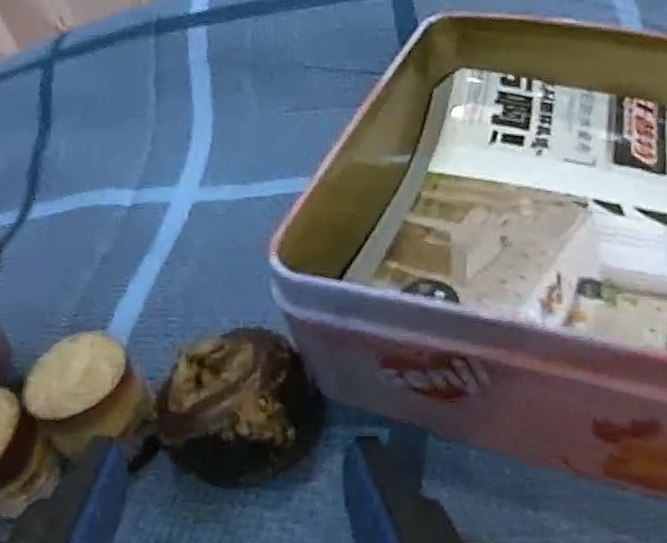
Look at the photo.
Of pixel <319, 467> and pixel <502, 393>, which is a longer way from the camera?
pixel <319, 467>
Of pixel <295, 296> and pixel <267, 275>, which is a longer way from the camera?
pixel <267, 275>
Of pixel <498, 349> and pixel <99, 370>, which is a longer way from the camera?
pixel <99, 370>
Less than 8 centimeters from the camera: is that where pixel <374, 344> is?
no
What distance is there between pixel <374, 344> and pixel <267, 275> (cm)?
about 8.3 centimeters
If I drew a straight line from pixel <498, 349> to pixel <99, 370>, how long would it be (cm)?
about 10.3 centimeters
